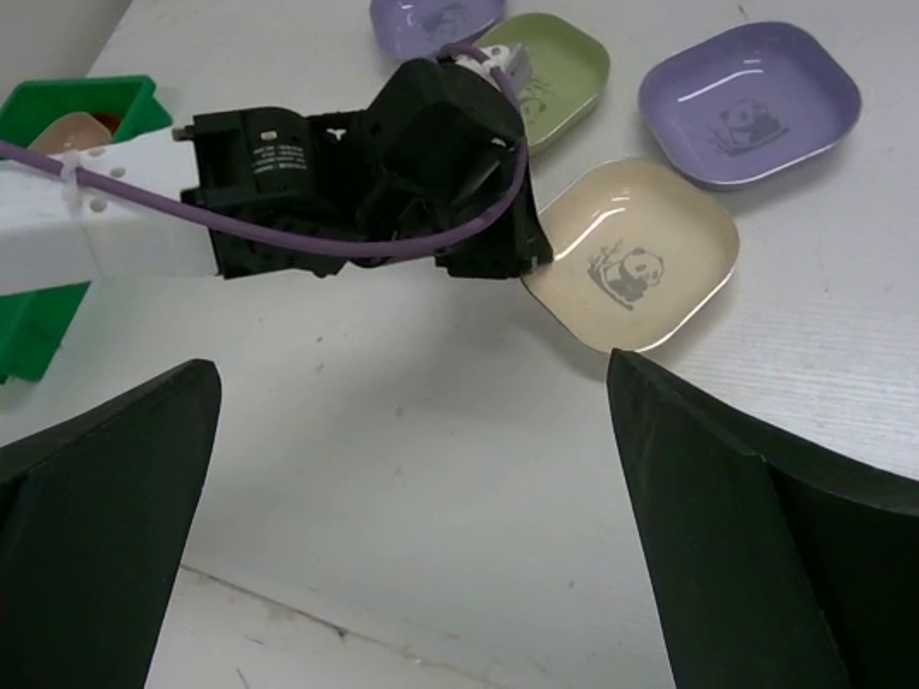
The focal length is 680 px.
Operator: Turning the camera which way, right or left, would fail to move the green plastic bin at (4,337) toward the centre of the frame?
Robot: Right
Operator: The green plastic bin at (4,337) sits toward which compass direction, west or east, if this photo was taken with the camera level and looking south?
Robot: East
